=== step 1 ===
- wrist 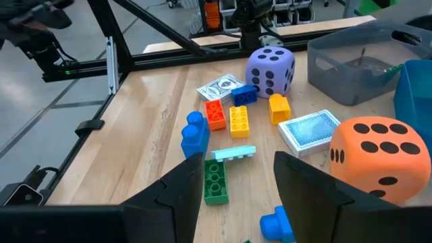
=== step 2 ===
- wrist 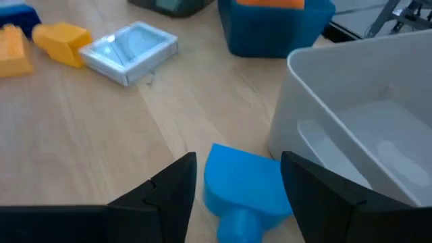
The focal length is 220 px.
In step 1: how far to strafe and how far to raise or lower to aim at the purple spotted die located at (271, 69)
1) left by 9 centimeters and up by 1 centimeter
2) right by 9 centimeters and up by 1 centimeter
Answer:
2
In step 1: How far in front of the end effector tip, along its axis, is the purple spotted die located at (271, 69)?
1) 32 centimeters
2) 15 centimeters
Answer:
1
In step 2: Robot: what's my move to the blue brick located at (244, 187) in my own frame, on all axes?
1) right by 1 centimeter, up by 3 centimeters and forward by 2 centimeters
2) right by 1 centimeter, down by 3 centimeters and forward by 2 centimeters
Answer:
2
